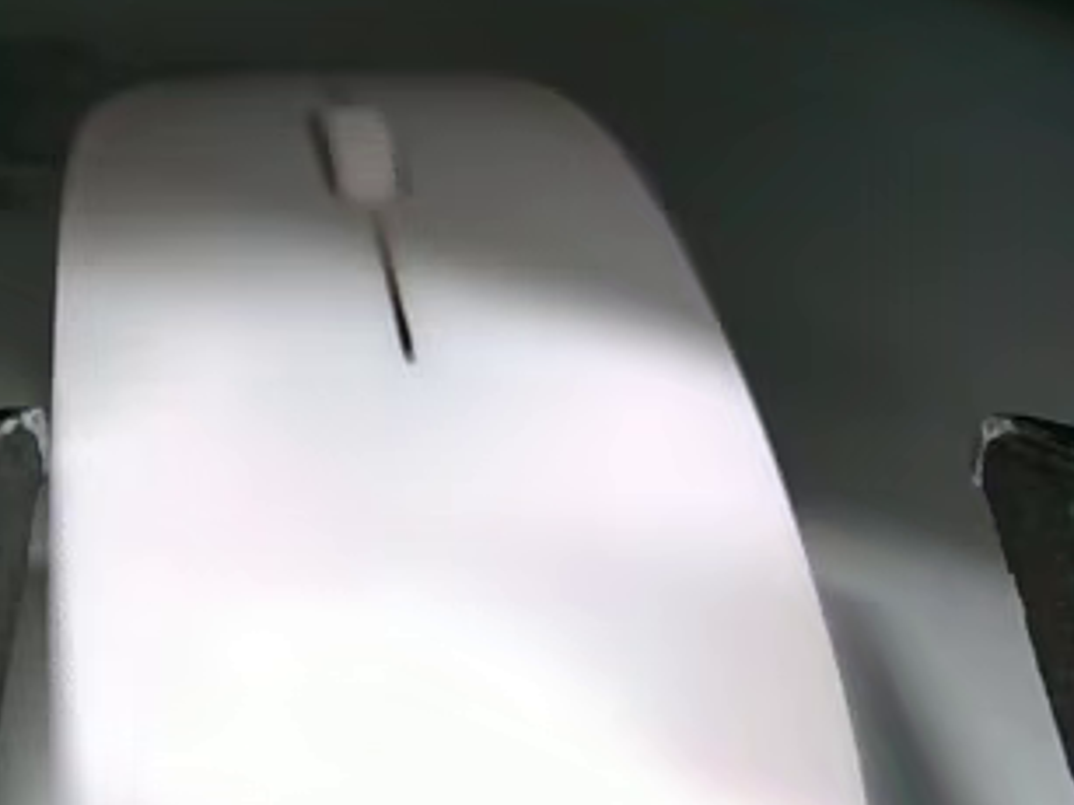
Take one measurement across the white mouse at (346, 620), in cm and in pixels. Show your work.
Actual span ≈ 5.2 cm
Endpoints: (49, 627), (819, 611)
Span in the image = √((819 - 49)² + (627 - 611)²) = 770 px
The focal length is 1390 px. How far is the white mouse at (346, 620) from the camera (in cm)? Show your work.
Depth = focal length · actual span / span in the image = 1390 · 5.2 / 770 = 9.4 cm
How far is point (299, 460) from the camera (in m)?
0.098
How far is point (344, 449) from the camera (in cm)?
10.0
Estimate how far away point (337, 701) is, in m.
0.083
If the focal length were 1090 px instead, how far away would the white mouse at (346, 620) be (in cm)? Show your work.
Depth = focal length · actual span / span in the image = 1090 · 5.2 / 770 = 7.4 cm
